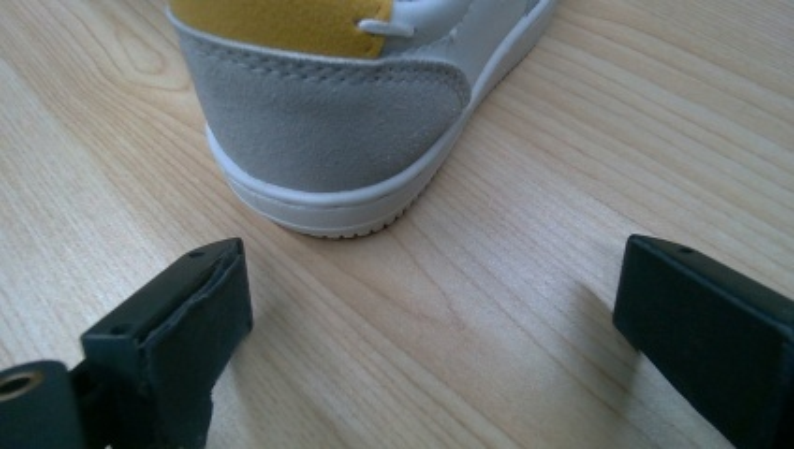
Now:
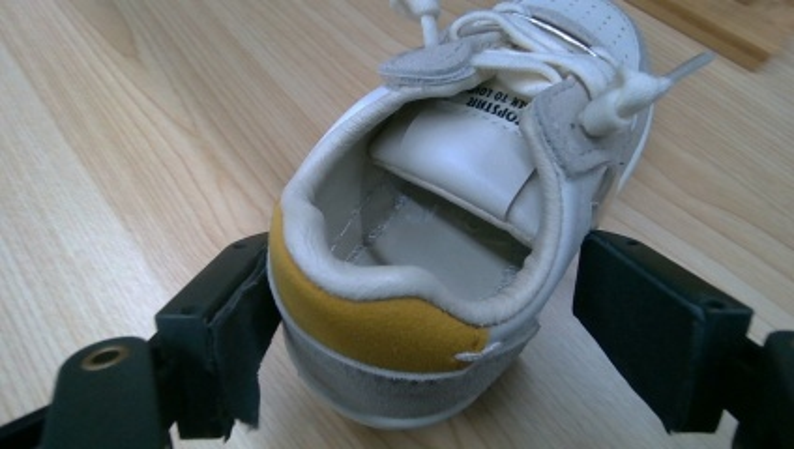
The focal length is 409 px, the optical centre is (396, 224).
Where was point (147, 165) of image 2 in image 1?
[45, 27]
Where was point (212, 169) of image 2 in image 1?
[112, 25]
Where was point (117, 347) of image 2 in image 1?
on the gripper
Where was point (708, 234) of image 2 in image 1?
[595, 40]
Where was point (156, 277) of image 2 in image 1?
[49, 111]
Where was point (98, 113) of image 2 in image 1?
out of view
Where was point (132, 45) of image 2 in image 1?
out of view
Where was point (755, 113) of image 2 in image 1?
out of view
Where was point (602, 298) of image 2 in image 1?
on the gripper
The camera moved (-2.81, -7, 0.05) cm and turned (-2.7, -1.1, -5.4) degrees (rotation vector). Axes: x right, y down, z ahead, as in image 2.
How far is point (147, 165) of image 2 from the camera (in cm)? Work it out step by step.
Match in image 1: (45, 27)
Lens distortion: small
Corrected for the turn = (45, 27) rotated by (2.7, 1.1, 5.4) degrees = (71, -26)
Disparity in y = -26 - 165 = -191 px
Pixels from centre = -26 - 224 = -250 px
Depth = (focal length · move down - pixels from centre · move ahead) / disparity = (409 · (-7) - (-250) · 0.05) / (-191) = (-2863 - (-12.5)) / (-191) = -2850.5 / (-191) = 14.9 cm
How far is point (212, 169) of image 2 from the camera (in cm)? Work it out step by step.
Match in image 1: (112, 25)
Lens distortion: small
Corrected for the turn = (112, 25) rotated by (2.7, 1.1, 5.4) degrees = (137, -23)
Disparity in y = -23 - 169 = -192 px
Pixels from centre = -23 - 224 = -247 px
Depth = (focal length · move down - pixels from centre · move ahead) / disparity = (409 · (-7) - (-247) · 0.05) / (-192) = (-2863 - (-12.35)) / (-192) = -2850.65 / (-192) = 14.8 cm
